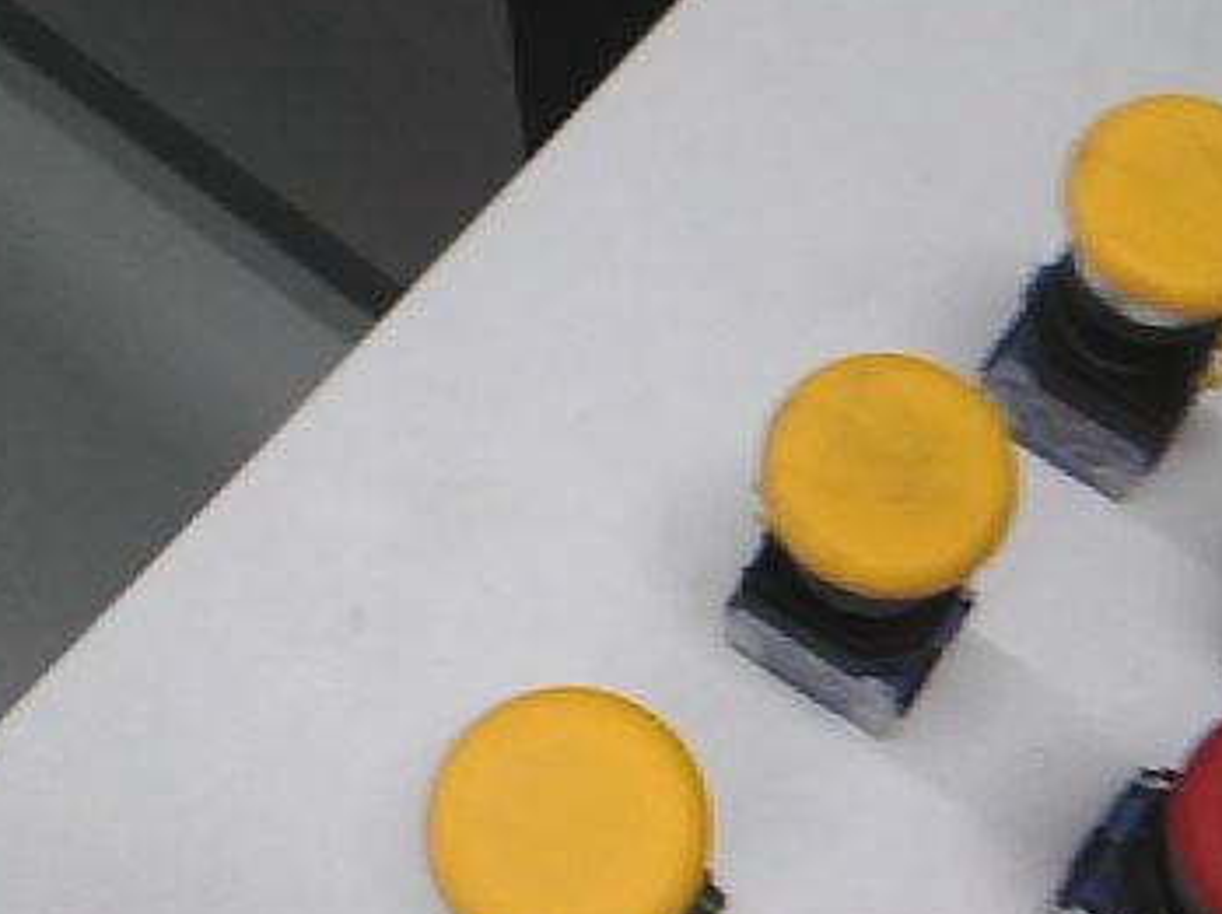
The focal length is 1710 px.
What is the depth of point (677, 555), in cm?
31.9
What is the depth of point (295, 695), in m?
0.305
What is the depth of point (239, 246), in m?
1.166
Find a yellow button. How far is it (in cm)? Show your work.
Location: (568, 824)
Edge pixels: (428, 829), (709, 829)
Span in the image = 709 - 428 = 281 px
Actual span ≈ 3.7 cm
Depth = focal length * actual span / span in the image = 1710 * 3.7 / 281 = 22.5 cm
